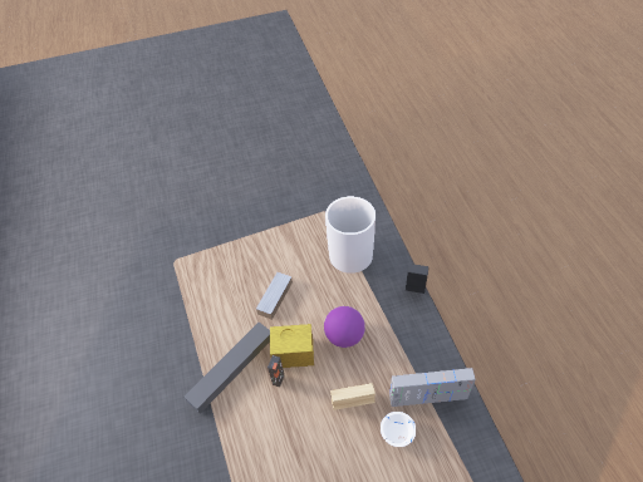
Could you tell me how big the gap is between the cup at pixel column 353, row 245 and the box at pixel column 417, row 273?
7.3 centimetres.
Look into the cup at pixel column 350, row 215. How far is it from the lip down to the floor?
11.3 centimetres.
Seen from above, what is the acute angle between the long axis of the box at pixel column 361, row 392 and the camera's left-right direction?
9°.
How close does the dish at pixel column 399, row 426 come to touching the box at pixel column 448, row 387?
1.5 centimetres.
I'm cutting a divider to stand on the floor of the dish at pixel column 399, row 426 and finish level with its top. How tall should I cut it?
1.5 centimetres.
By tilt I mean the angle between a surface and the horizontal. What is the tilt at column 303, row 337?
0°.
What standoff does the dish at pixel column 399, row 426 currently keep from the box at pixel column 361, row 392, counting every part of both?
3.1 centimetres.
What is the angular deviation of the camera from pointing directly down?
38°.
